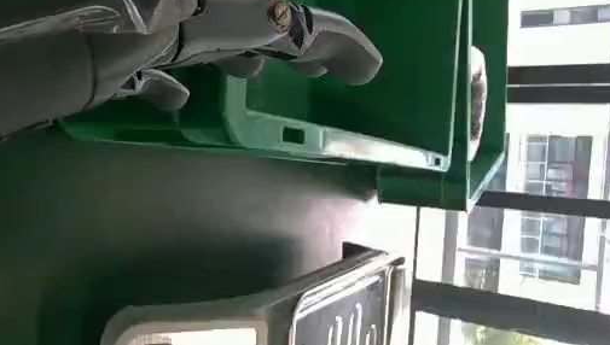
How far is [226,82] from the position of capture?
0.197m

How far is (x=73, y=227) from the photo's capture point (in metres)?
0.270

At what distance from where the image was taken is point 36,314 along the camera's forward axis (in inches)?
9.96

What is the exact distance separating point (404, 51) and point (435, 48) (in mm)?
30

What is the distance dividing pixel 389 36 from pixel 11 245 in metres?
0.420

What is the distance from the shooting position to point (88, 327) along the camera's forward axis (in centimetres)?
28.4

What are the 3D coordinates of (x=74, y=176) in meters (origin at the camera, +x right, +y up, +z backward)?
(-0.124, -0.002, -0.268)

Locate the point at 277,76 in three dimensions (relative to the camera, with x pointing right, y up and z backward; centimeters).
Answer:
(-2.5, 8.2, -44.6)

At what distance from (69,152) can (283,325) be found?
15.9 centimetres

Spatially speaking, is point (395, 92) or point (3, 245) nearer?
point (3, 245)

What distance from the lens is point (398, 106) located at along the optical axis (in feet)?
1.775

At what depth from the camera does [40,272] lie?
25.3 cm

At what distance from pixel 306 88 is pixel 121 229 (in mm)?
248

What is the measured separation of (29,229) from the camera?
0.246m

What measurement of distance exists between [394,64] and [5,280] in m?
0.418

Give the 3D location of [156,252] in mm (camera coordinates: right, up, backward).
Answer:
(-95, -52, -328)

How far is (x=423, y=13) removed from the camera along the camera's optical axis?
531mm

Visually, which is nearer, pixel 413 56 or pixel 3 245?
pixel 3 245

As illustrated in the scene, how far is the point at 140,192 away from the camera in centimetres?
31.3

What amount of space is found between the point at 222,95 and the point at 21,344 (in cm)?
16.7
